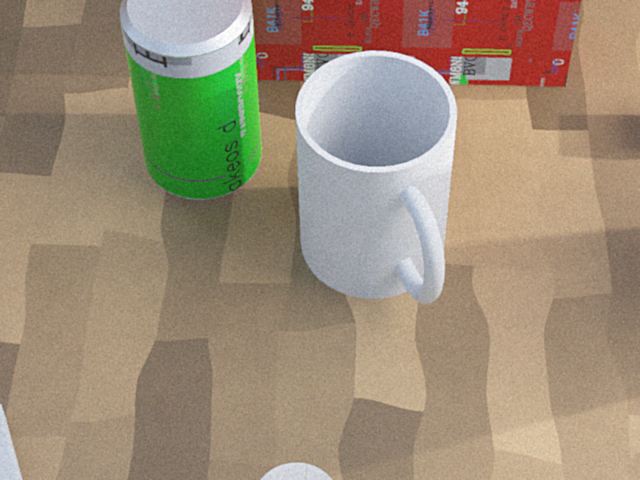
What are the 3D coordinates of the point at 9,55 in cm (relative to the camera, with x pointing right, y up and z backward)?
(-18.7, 11.1, -86.4)

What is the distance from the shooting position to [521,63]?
828 mm

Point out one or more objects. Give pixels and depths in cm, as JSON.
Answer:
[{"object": "mug", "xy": [375, 203], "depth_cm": 69.1}]

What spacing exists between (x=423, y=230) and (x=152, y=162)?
0.597 feet

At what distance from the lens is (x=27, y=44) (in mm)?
869

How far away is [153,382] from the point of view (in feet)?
2.388

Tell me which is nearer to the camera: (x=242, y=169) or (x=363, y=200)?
(x=363, y=200)

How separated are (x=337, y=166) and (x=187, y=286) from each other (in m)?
0.131

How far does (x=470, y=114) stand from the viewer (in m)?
0.832

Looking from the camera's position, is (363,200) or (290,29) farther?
(290,29)

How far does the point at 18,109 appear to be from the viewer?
2.750 ft

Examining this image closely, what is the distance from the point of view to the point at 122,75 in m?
0.853

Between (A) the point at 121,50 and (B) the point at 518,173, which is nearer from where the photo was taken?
(B) the point at 518,173

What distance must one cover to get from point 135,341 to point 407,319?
14.2 cm

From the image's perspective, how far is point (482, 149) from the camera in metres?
0.816

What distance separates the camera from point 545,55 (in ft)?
2.696

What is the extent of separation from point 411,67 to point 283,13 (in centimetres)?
11.8

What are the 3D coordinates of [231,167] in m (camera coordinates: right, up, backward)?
(-0.048, 0.039, -0.777)
